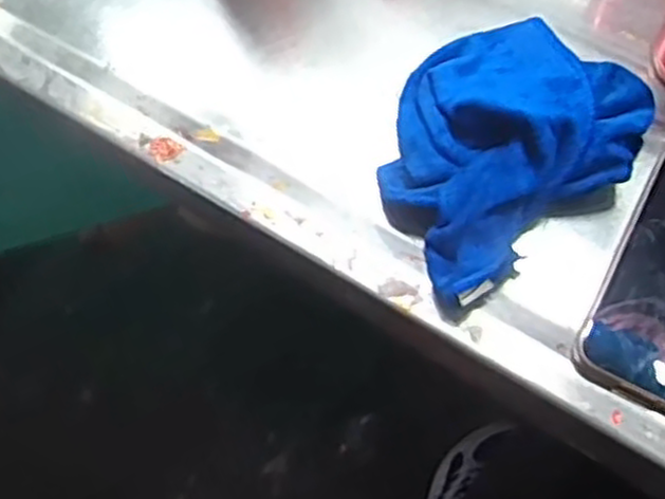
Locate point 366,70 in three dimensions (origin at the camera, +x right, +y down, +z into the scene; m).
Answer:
(0.023, -0.122, 0.550)

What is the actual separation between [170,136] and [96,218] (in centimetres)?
33.9

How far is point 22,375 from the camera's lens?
120.9 centimetres

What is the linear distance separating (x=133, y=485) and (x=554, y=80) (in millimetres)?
893

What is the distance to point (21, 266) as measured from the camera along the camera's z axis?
1275 millimetres

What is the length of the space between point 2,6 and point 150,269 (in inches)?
28.07

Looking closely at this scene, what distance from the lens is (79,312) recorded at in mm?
1248

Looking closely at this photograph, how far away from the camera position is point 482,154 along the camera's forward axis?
0.476 meters

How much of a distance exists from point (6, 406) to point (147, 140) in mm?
811

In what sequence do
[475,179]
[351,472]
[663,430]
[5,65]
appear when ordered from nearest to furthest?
[663,430]
[475,179]
[5,65]
[351,472]

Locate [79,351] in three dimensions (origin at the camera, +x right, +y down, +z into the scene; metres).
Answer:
(-0.372, 0.150, 1.223)

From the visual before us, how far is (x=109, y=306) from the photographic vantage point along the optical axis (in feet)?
4.093

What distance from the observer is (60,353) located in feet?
4.009

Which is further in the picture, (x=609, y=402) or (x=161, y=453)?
(x=161, y=453)

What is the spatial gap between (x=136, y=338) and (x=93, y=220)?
43.2 centimetres

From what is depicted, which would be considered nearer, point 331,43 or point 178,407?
point 331,43

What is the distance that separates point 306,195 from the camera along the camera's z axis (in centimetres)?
50.1

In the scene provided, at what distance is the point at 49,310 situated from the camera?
125.8 cm

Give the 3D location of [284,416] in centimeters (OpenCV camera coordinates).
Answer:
(-6.8, 24.0, 119.2)

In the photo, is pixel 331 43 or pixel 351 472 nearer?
pixel 331 43

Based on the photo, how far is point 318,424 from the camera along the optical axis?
1.176 metres

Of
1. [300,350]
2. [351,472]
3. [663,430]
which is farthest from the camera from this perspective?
[300,350]

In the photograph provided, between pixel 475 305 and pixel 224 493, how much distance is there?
0.774 m
